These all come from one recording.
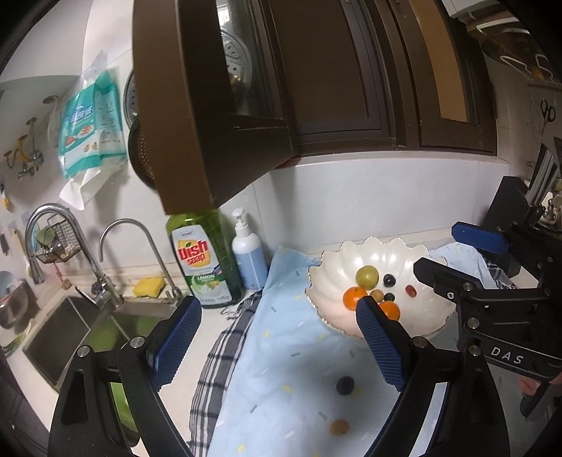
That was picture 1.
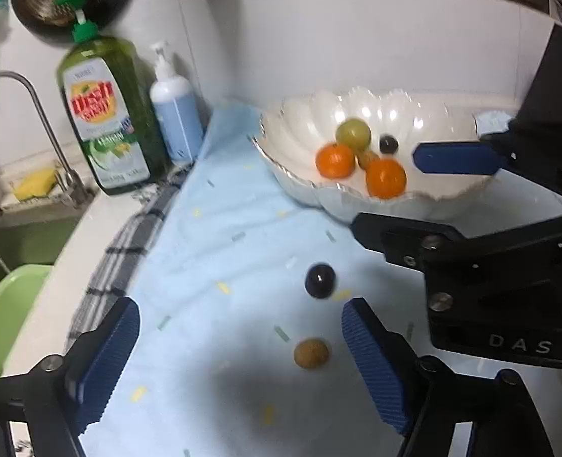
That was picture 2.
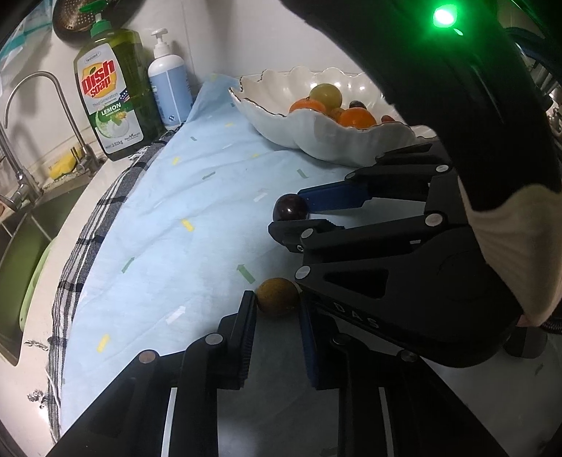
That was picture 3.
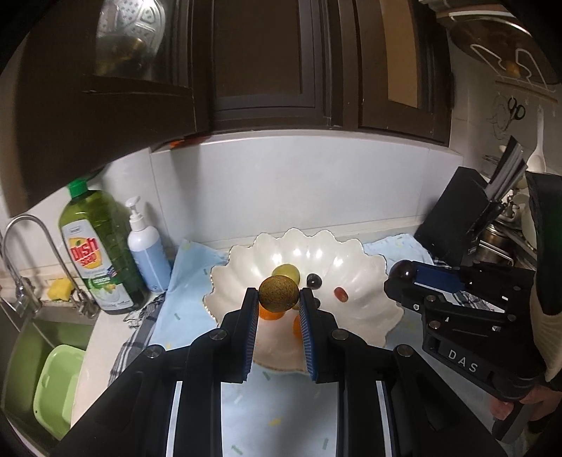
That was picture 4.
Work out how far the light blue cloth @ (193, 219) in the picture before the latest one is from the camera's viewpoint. approximately 171 millimetres
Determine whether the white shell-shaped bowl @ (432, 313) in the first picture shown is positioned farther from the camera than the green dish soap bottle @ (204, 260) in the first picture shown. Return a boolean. false
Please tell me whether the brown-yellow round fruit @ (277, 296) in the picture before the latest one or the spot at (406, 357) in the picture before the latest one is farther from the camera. the brown-yellow round fruit @ (277, 296) in the picture before the latest one
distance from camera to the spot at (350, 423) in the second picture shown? approximately 166 millimetres
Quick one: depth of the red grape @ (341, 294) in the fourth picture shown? approximately 337 millimetres
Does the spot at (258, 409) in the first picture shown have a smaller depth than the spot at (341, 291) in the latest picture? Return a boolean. true
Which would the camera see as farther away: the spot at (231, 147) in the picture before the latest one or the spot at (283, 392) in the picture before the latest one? the spot at (231, 147) in the picture before the latest one
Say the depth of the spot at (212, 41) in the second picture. approximately 376 millimetres
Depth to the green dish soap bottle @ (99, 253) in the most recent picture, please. approximately 244 millimetres
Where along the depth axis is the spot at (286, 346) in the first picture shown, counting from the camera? approximately 324 millimetres
